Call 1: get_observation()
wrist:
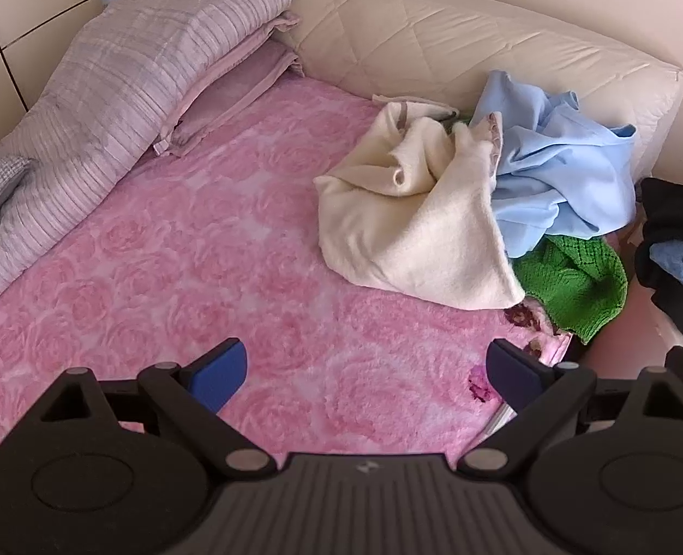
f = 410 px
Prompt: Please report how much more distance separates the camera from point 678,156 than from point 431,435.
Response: 14.5cm.

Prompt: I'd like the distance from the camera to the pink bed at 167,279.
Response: 68.3cm.

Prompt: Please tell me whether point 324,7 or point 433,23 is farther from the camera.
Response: Point 324,7.

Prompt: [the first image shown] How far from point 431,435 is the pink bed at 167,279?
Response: 50.1cm.

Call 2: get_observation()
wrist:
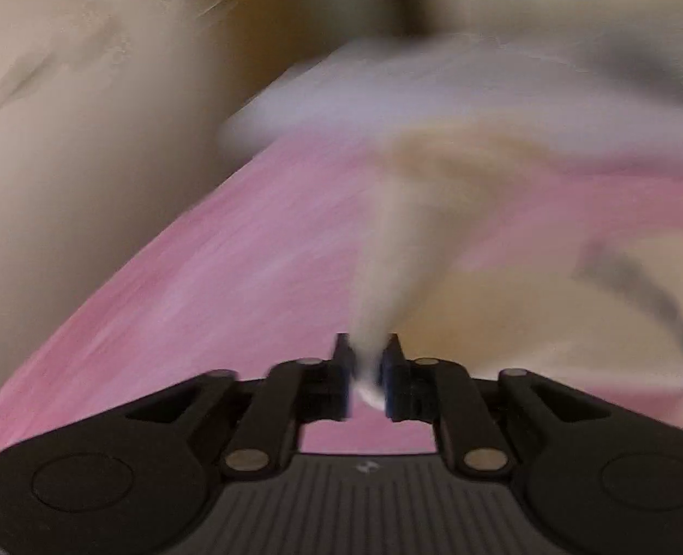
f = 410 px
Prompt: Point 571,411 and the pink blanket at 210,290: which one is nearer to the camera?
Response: Point 571,411.

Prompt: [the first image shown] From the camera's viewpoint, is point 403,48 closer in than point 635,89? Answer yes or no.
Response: No.

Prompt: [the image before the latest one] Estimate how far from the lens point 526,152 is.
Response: 54.6cm.

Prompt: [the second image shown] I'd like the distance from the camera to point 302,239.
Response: 57.0cm.

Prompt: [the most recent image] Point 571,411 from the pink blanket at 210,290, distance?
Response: 50.4cm.

